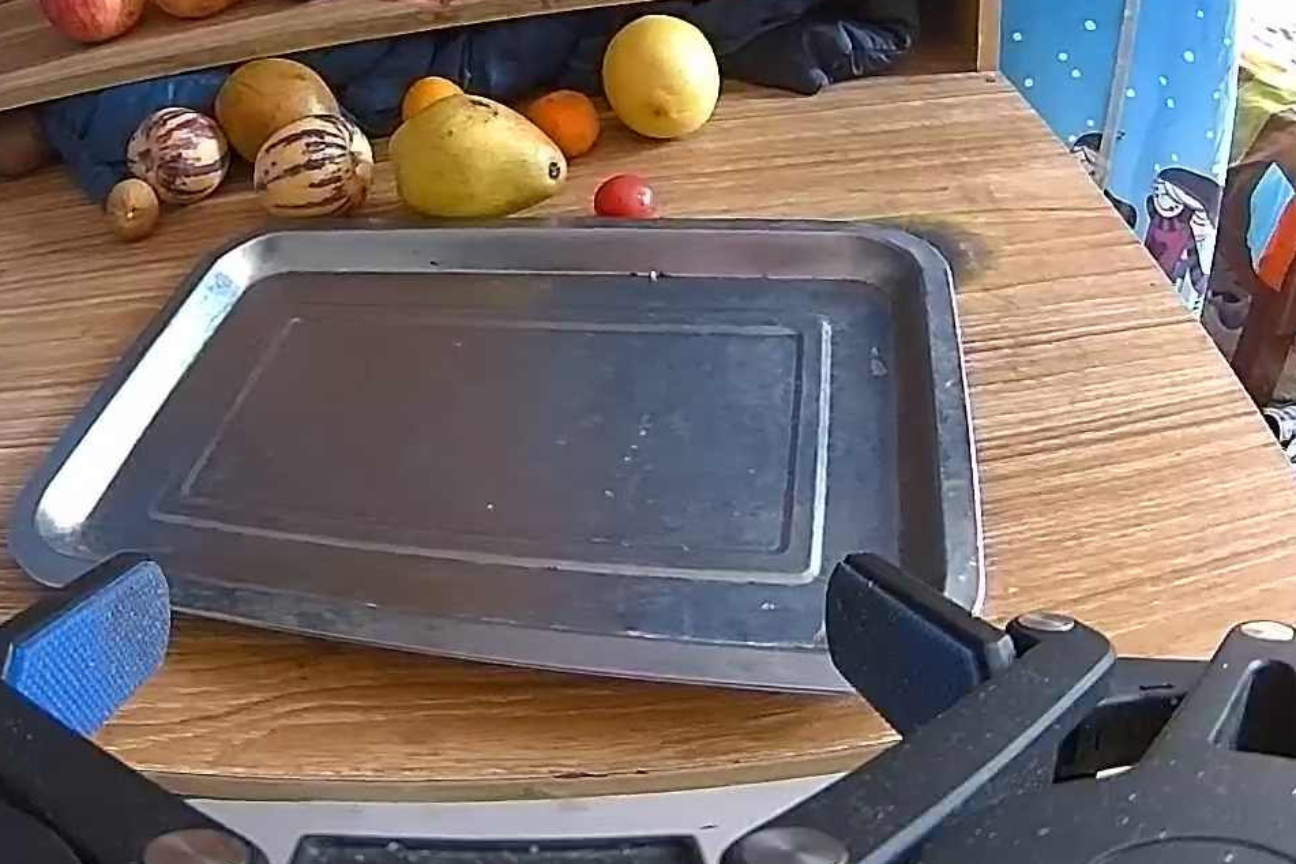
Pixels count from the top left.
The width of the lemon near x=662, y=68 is 2.1 in.
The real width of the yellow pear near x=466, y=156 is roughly 2.0 in.
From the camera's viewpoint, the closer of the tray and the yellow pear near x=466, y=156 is the tray.
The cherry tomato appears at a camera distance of 16.3 in.
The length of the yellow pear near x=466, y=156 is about 2.9 in.
